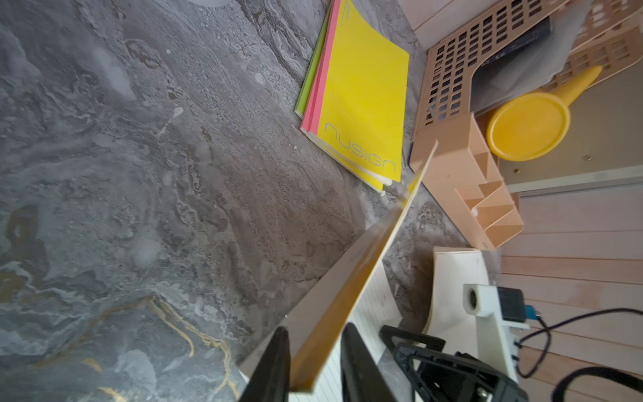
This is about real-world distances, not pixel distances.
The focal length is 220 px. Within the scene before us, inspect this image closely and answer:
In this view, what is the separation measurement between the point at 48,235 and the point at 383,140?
12.52 inches

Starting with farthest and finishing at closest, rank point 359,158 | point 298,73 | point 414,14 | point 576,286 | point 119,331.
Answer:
point 576,286 → point 414,14 → point 359,158 → point 298,73 → point 119,331

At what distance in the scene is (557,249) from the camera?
25.59 inches

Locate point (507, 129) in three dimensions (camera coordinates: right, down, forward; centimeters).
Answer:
(30.0, -11.1, 35.2)

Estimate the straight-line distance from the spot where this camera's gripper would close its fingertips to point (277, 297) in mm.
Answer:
120

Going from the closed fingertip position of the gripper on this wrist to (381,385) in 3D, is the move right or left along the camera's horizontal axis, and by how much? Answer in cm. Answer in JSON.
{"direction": "right", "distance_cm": 1.8}

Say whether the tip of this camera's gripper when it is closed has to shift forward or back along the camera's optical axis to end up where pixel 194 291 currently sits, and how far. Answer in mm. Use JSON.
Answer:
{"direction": "forward", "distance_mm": 70}

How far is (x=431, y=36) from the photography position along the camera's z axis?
0.495 meters

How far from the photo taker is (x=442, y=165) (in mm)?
357

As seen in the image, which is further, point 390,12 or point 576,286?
point 576,286

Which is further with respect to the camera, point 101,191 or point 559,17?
point 559,17

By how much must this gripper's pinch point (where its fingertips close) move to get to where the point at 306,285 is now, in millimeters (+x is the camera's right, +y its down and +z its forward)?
(-9, 25, 132)

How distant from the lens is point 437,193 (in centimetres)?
41.6

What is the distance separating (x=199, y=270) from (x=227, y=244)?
0.026m

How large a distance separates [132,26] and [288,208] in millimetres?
173

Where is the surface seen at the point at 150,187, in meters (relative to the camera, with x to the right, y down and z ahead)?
(-0.114, -0.012, 0.156)

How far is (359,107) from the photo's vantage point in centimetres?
29.3

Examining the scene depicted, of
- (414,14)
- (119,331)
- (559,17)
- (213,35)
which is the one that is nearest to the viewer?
(119,331)

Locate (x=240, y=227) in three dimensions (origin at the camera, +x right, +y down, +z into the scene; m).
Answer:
(-0.064, 0.018, 0.192)

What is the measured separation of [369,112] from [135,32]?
0.803ft

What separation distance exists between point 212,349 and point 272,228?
98 millimetres

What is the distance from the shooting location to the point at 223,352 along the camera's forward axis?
6.78 inches

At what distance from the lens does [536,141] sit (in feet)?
1.117

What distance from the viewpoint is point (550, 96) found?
316mm

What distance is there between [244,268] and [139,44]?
174 millimetres

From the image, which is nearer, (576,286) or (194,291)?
(194,291)

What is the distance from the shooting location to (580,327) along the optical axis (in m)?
0.556
